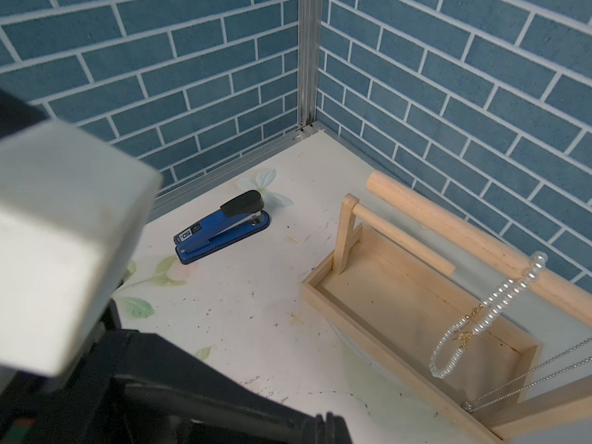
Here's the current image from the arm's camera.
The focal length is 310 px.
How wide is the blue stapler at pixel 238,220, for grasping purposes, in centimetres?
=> 5.4 centimetres
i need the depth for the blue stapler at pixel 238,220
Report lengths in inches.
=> 19.4 inches
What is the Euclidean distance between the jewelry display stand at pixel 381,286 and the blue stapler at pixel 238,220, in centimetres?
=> 24.8 centimetres
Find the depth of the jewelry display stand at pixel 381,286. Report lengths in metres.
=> 0.486 metres
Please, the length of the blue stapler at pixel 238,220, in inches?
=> 5.6 inches
